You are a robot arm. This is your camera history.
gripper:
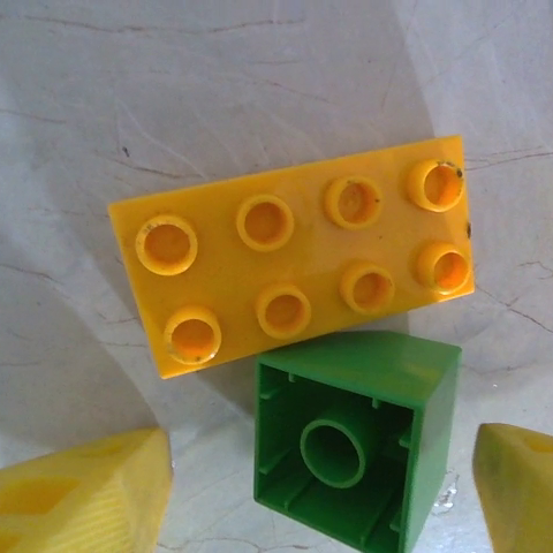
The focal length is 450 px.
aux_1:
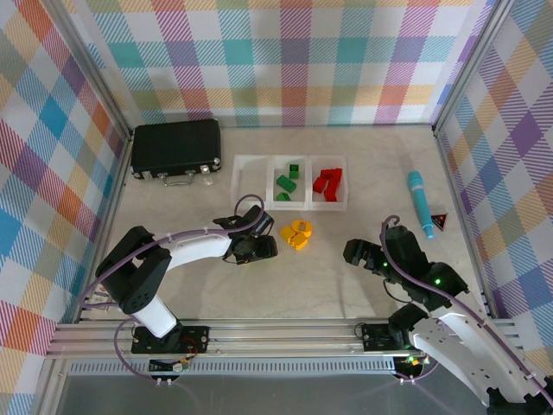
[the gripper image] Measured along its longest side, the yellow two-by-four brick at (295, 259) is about 62 mm.
